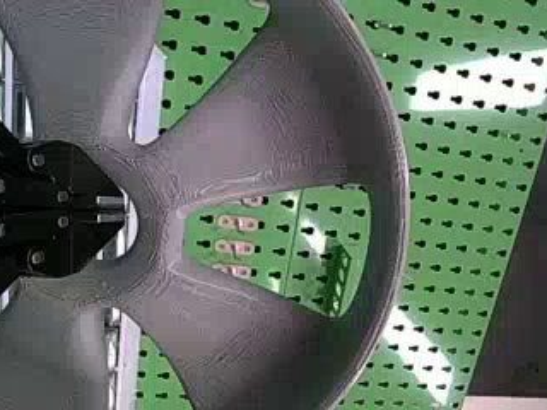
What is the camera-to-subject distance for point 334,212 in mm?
740

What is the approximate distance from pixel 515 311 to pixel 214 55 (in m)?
0.961

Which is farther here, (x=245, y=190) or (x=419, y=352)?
(x=419, y=352)

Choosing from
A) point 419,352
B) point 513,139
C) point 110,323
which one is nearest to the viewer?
point 110,323

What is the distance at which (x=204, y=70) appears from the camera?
64.6 cm

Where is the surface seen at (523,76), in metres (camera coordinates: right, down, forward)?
(0.497, -0.256, 0.731)

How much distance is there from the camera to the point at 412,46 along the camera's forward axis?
2.257 ft

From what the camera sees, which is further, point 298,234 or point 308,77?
point 298,234

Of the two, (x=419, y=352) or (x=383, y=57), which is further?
(x=419, y=352)

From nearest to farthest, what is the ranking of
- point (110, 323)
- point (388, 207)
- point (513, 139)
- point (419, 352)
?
point (388, 207), point (110, 323), point (513, 139), point (419, 352)

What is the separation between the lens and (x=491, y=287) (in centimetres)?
83.3

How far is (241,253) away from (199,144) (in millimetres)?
567

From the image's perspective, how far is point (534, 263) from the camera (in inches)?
36.34

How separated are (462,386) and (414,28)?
0.819 m

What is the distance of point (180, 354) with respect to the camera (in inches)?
7.53

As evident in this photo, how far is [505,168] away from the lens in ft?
2.528

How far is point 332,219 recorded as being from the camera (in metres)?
0.742

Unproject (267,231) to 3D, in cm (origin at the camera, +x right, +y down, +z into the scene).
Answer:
(-1.2, 5.2, 72.8)

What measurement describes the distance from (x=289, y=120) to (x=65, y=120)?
4.14 inches

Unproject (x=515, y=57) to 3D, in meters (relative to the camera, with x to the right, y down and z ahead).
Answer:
(0.479, -0.293, 0.729)

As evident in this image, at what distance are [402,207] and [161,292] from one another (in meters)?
0.124

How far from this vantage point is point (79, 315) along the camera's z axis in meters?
0.180

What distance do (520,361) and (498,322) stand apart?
0.514 ft
